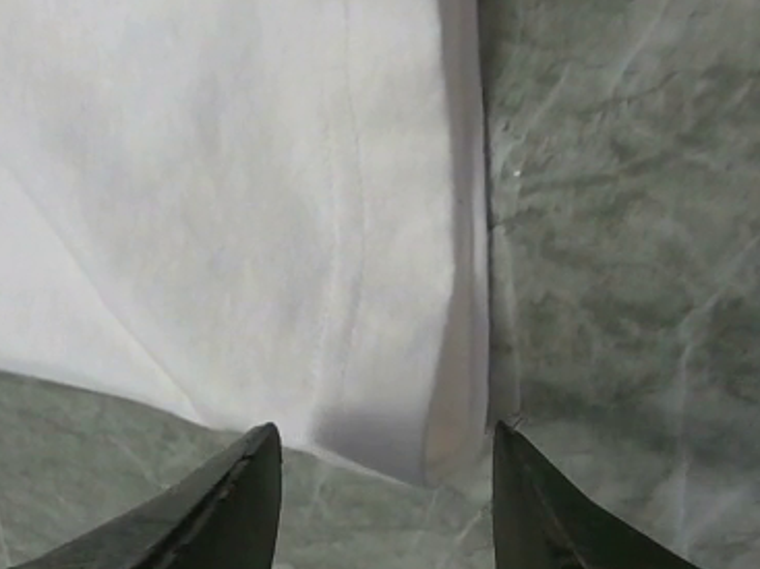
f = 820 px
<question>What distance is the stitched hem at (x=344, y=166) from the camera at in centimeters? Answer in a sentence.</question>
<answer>I'd say 15.1 cm.</answer>
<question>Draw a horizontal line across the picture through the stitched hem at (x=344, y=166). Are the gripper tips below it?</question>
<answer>Yes.</answer>
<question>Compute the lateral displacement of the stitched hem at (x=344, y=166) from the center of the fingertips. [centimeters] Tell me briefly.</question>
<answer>0.7 cm to the left or so.</answer>
